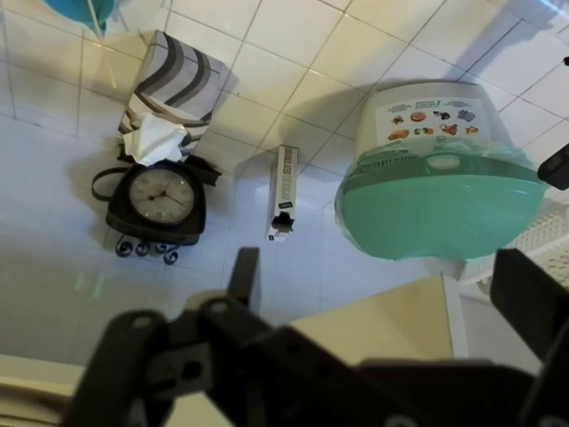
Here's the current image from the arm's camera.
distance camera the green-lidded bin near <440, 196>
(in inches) 23.3 inches
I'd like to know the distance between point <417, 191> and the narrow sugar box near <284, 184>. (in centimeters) 29.8 centimeters
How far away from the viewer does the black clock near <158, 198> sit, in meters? 0.855 meters
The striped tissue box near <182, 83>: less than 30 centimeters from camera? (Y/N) N
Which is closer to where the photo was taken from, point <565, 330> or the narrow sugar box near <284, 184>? point <565, 330>
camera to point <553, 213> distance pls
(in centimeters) 91.7 centimeters
